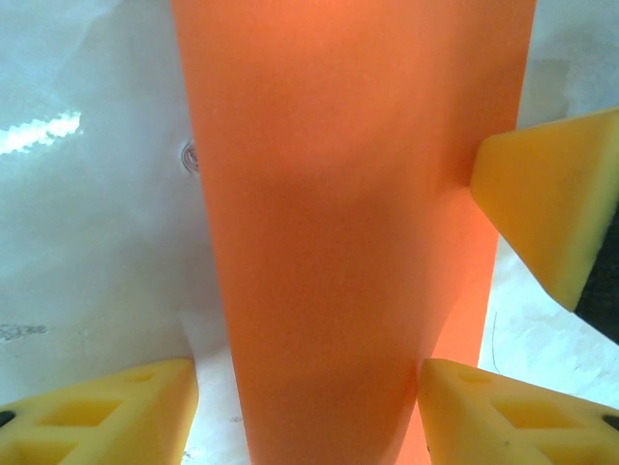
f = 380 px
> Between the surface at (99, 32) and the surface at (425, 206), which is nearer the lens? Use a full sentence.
Comparing the surface at (425, 206) with the surface at (99, 32), the nearer to the camera is the surface at (99, 32).
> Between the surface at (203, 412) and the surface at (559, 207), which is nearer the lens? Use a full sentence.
Comparing the surface at (559, 207) with the surface at (203, 412), the nearer to the camera is the surface at (559, 207).
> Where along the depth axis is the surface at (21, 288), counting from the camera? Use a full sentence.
The surface at (21, 288) has a depth from the camera of 2.9 inches.
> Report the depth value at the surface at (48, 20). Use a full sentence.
The picture puts the surface at (48, 20) at a depth of 2.4 inches.
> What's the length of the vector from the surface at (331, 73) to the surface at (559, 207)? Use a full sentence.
distance from the surface at (331, 73) to the surface at (559, 207) is roughly 1.8 inches
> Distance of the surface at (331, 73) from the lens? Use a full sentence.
The picture puts the surface at (331, 73) at a depth of 2.8 inches.
